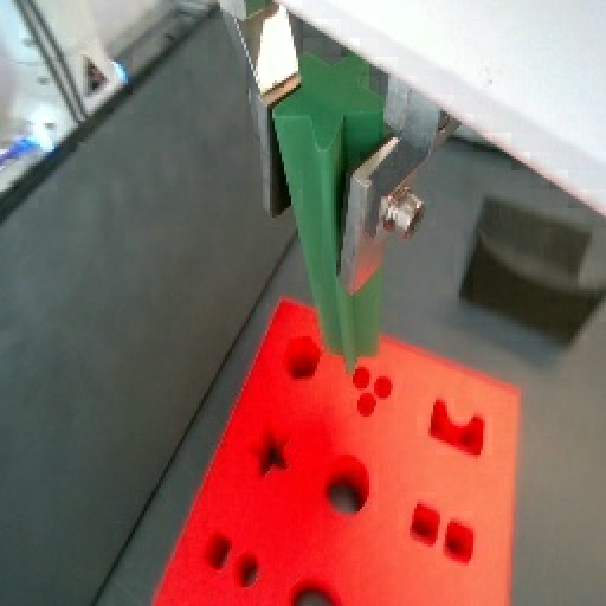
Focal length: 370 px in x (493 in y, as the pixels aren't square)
[request] distance camera the spot at pixel (x=29, y=145)
Measure in cm. Number only.
[reply] 52.4
[request] Between the spot at pixel (x=29, y=145) and the spot at pixel (x=391, y=387), how far is it (cm)? Number only.
[reply] 55.3
[request] Is it the case that the spot at pixel (x=484, y=524) is closer to the camera than the spot at pixel (x=391, y=387)?
[reply] Yes
[request] Distance, the spot at pixel (x=88, y=230) to the spot at pixel (x=27, y=72) (cm)? Number only.
[reply] 25.6
